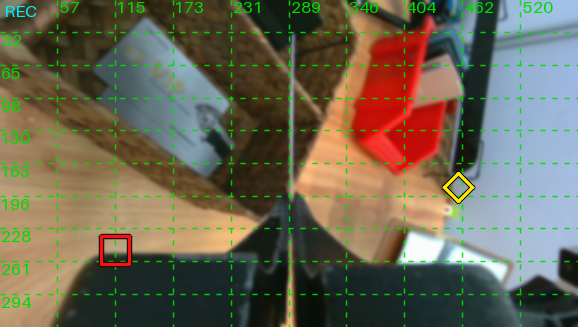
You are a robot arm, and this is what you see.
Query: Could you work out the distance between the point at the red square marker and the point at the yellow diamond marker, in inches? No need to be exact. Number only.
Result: 31
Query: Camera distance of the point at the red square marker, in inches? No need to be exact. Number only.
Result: 8
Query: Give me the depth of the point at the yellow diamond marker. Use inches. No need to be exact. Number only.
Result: 30
